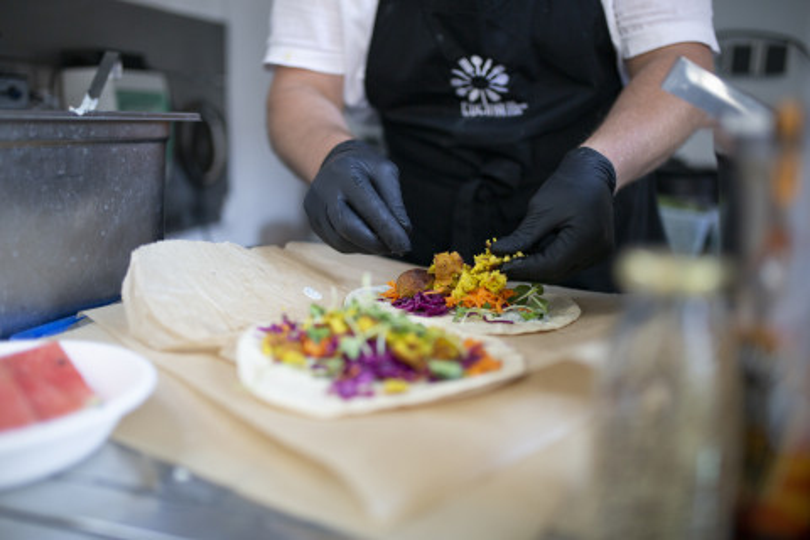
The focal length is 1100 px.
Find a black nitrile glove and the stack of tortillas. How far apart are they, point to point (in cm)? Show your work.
Black nitrile glove: pixel (564, 221), depth ≈ 113.5 cm
Stack of tortillas: pixel (211, 292), depth ≈ 113.3 cm
Gap in the image plane ≈ 37.1 cm
Depth gap = 113.5 - 113.3 = 0.2 cm
Distance = sqrt(gap in the image plane^2 + depth gap^2) = sqrt(37.1^2 + 0.2^2) = 37.1 cm
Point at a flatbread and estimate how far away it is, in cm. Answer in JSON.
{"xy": [334, 407], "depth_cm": 86.3}
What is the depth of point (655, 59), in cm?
127.1
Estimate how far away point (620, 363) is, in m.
0.651
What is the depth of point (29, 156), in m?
1.013
